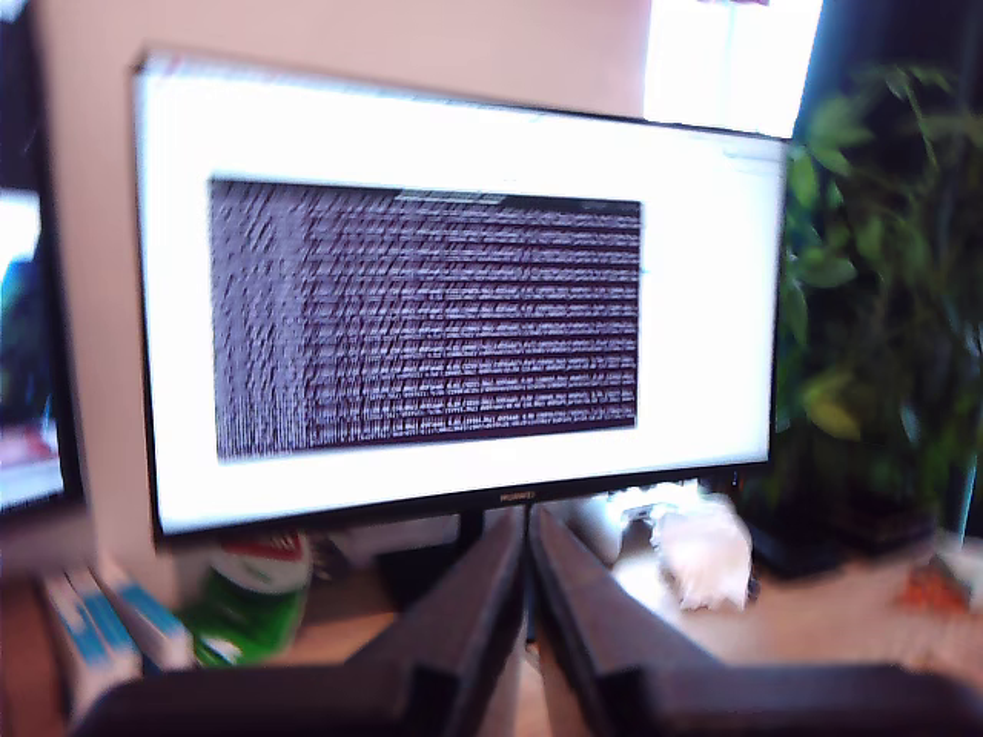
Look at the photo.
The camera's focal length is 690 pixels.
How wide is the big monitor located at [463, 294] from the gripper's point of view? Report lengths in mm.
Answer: approx. 323 mm
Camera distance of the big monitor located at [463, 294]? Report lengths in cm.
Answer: approx. 54.5 cm
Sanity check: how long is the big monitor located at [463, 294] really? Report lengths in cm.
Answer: approx. 53.9 cm
